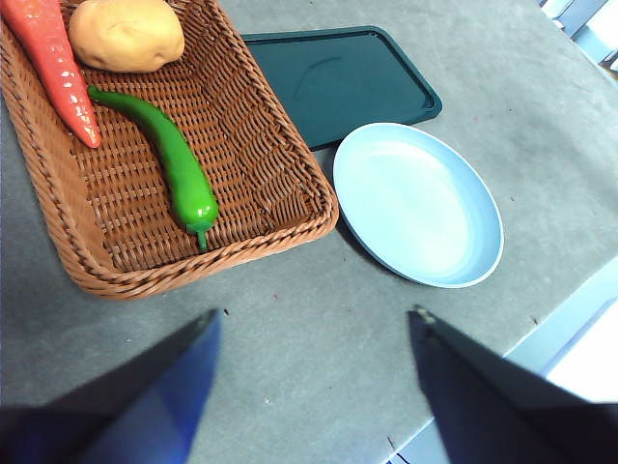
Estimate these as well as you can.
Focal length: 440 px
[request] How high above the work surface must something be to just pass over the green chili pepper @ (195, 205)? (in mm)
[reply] 42
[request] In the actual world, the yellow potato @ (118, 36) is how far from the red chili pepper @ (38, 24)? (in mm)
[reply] 56
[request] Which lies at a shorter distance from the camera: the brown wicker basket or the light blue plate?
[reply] brown wicker basket
